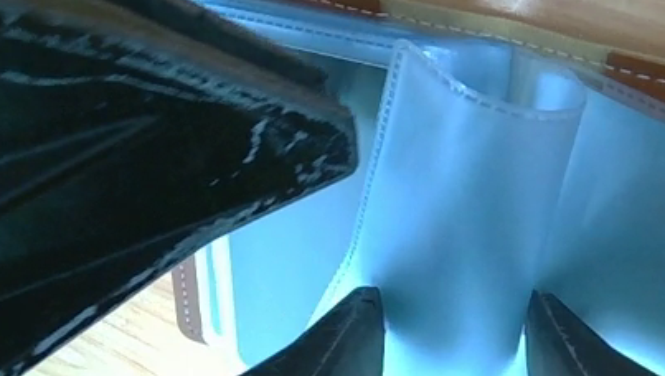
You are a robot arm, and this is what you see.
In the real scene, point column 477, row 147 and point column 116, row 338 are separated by 16.2 centimeters, point to point.
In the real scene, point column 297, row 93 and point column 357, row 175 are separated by 3.4 centimeters, point to point.
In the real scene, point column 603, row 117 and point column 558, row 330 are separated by 3.7 centimeters, point to point.
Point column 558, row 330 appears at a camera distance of 10.9 centimeters.
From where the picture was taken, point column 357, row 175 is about 14.3 centimeters away.
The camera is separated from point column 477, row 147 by 11.4 centimeters.
